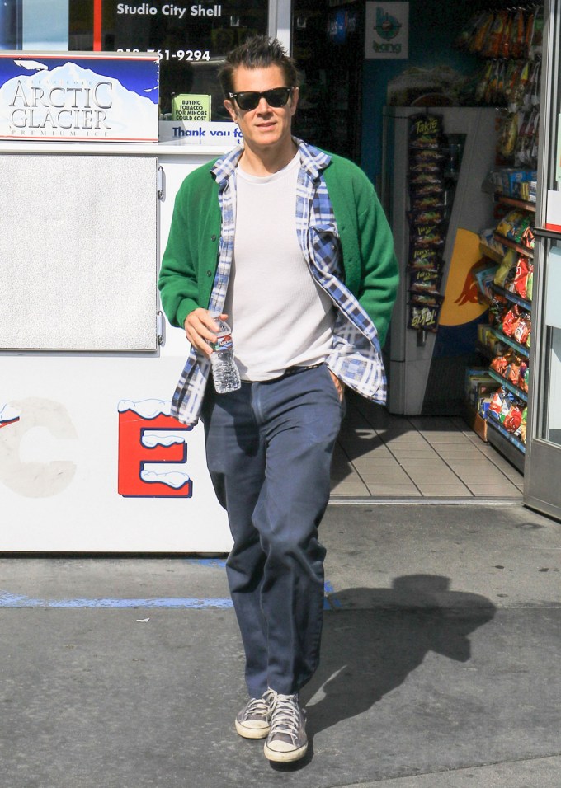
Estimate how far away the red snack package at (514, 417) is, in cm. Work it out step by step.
Endpoints: (520, 406), (507, 431)
True span ≈ 15.4 cm
Span in the image = sqrt((520 - 507)^2 + (431 - 406)^2) = 28 px
Focal length ≈ 1200 px
Distance = focal length * true span / span in the image = 1200 * 15.4 / 28 = 660.0 cm
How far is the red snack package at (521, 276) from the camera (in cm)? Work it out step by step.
Endpoints: (524, 257), (521, 298)
True span ≈ 23.4 cm
Span in the image = sqrt((524 - 521)^2 + (298 - 257)^2) = 41 px
Distance = focal length * true span / span in the image = 1200 * 23.4 / 41 = 684.9 cm
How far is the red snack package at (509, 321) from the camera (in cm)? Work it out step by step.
Endpoints: (517, 305), (504, 333)
True span ≈ 18.3 cm
Span in the image = sqrt((517 - 504)^2 + (333 - 305)^2) = 31 px
Distance = focal length * true span / span in the image = 1200 * 18.3 / 31 = 708.4 cm
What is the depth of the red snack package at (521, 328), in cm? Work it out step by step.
Endpoints: (524, 314), (521, 344)
True span ≈ 17.2 cm
Span in the image = sqrt((524 - 521)^2 + (344 - 314)^2) = 30 px
Distance = focal length * true span / span in the image = 1200 * 17.2 / 30 = 688.0 cm
